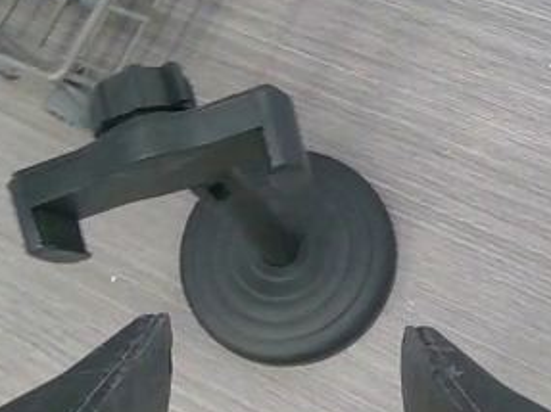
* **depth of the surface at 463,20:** 16.1 in
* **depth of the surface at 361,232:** 14.6 in
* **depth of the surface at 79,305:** 16.1 in
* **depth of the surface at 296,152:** 7.4 in
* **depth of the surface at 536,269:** 14.3 in
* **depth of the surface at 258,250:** 14.1 in
